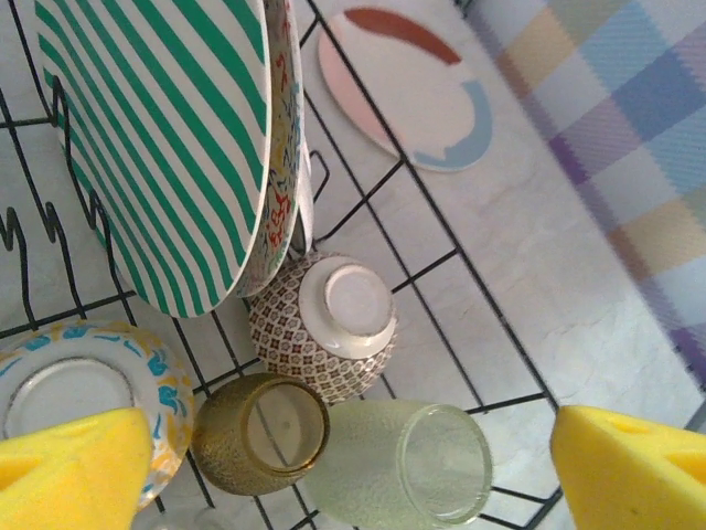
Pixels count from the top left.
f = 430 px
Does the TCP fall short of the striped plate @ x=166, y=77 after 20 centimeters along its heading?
no

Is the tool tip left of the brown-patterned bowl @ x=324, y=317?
no

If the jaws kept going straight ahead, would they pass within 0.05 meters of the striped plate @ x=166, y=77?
no

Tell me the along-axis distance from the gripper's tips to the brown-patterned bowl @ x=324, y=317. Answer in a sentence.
To be level with the brown-patterned bowl @ x=324, y=317, the gripper must still advance 17.0 centimeters.

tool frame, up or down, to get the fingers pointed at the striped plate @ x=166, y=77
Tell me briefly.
It's up in the gripper's frame.

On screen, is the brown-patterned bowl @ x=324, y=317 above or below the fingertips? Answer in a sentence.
In the photo, the brown-patterned bowl @ x=324, y=317 is above the fingertips.

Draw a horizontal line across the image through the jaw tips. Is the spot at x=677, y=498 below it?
Yes.

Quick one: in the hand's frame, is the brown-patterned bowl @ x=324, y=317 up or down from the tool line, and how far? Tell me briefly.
Shift 8.1 centimeters down.

